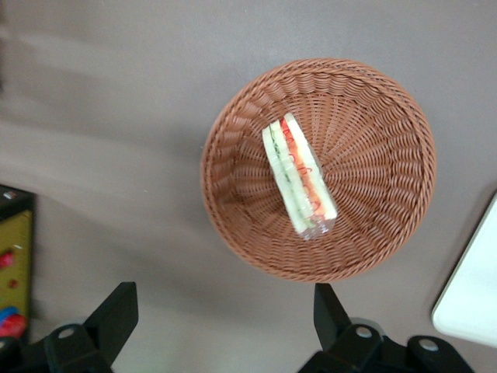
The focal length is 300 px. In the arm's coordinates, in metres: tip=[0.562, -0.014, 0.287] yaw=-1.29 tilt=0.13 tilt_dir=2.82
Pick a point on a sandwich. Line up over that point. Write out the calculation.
Sandwich: at (299, 175)
Spot straight below the gripper: (254, 176)
Gap right in the image ≈ 0.055 m
Gap up in the image ≈ 0.020 m
Image right, in the arm's axes = (cos(yaw), sin(yaw)) = (cos(-1.29), sin(-1.29)) = (0.277, -0.961)
Image up, in the arm's axes = (-sin(yaw), cos(yaw)) = (0.961, 0.277)
Move = gap right × image right + gap up × image up = 0.055 × (0.277, -0.961) + 0.020 × (0.961, 0.277) = (0.034, -0.047) m
New position = tip + move = (0.562, -0.014) + (0.034, -0.047) = (0.596, -0.061) m
Length of the move = √(0.034² + (-0.047)²) = 0.058 m
Lined up to begin with (within 0.02 m)? 0.058 ≥ 0.02, so no
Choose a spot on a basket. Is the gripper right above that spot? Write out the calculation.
Basket: at (373, 102)
Spot straight below the gripper: (254, 176)
Gap right in the image ≈ 0.149 m
Gap up in the image ≈ 0.099 m
Image right, in the arm's axes = (cos(yaw), sin(yaw)) = (cos(-1.29), sin(-1.29)) = (0.277, -0.961)
Image up, in the arm's axes = (-sin(yaw), cos(yaw)) = (0.961, 0.277)
Move = gap right × image right + gap up × image up = 0.149 × (0.277, -0.961) + 0.099 × (0.961, 0.277) = (0.136, -0.116) m
New position = tip + move = (0.562, -0.014) + (0.136, -0.116) = (0.698, -0.130) m
Length of the move = √(0.136² + (-0.116)²) = 0.179 m
Lined up (within 0.02 m)? 0.179 ≥ 0.02, so no
